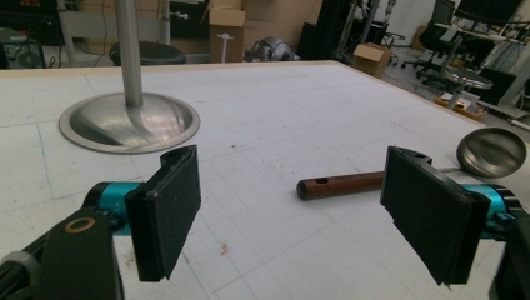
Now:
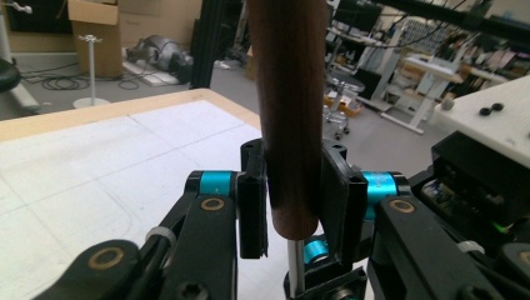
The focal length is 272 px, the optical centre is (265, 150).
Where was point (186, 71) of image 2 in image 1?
hidden
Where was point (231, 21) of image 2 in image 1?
[341, 24]
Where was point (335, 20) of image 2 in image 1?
[456, 17]
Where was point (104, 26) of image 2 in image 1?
[233, 28]
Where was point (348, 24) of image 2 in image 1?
[473, 19]
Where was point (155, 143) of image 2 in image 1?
[310, 82]
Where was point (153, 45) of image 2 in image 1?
[267, 45]
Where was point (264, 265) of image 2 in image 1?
hidden
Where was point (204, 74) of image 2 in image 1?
hidden
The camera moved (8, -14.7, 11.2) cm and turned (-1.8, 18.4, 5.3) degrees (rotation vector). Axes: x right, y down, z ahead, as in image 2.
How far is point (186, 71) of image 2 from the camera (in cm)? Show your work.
Match in image 1: hidden, so can't triangulate
Depth by eye: about 239.9 cm
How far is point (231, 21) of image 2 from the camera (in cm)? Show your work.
Match in image 1: (341, 24)
Lens distortion: small
Corrected for the turn = (341, 24) rotated by (1.8, -18.4, -5.3) degrees = (240, 15)
Shift in x = 240 - 231 = 9 px, too small to triangulate
Depth by eye: about 349.0 cm
